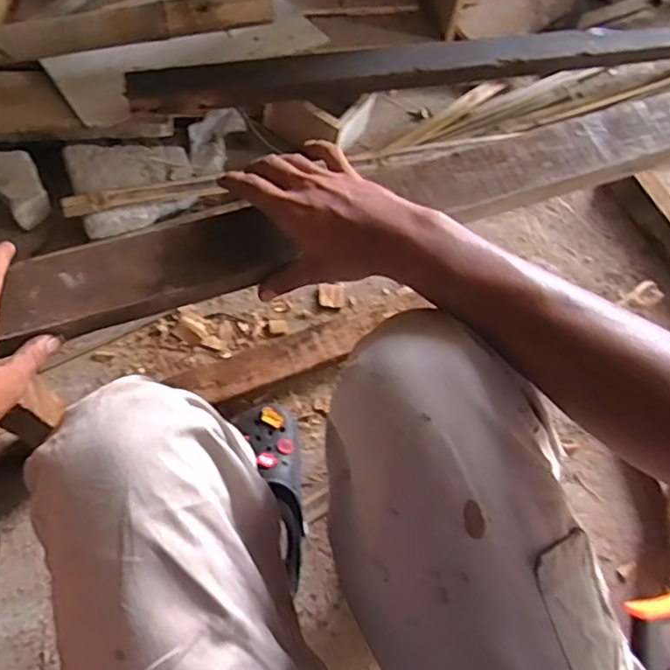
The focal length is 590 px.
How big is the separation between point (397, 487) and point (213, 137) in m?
0.864

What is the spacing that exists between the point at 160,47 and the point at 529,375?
38.19 inches

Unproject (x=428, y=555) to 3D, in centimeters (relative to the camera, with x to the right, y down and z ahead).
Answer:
(5.2, 12.8, 37.8)

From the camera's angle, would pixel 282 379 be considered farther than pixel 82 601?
Yes

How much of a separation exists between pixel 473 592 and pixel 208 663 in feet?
0.497

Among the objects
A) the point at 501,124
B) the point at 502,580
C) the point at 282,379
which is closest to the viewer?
the point at 502,580

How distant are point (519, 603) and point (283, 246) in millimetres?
277

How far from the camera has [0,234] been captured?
0.975m

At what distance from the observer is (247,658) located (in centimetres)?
35.1

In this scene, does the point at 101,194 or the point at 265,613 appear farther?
the point at 101,194

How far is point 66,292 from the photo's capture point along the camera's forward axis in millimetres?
430

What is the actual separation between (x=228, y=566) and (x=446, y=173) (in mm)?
360

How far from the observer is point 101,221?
0.899 metres

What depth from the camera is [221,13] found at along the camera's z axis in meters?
0.973

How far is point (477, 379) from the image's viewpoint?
0.383 m

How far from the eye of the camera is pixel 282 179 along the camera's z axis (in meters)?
0.443

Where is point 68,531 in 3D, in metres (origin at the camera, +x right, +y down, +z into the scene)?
(-0.148, 0.107, 0.329)

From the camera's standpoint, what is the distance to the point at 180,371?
87.8 centimetres

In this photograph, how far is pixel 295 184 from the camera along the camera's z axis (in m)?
0.438

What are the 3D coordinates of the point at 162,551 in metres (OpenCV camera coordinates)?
(-0.092, 0.113, 0.321)

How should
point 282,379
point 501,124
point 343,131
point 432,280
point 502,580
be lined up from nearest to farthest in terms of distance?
point 502,580 < point 432,280 < point 282,379 < point 343,131 < point 501,124

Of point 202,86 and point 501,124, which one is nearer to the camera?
point 202,86

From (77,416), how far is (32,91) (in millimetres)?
843
